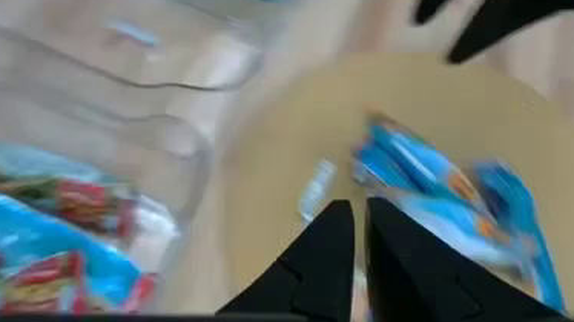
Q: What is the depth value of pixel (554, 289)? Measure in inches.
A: 14.4 in
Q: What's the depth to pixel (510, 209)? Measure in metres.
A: 0.382 m
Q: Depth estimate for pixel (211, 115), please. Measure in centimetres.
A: 40.4 cm
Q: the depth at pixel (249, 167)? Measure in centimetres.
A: 38.7 cm
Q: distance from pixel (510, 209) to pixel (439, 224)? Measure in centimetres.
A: 7.2 cm
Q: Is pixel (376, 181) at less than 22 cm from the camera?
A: No
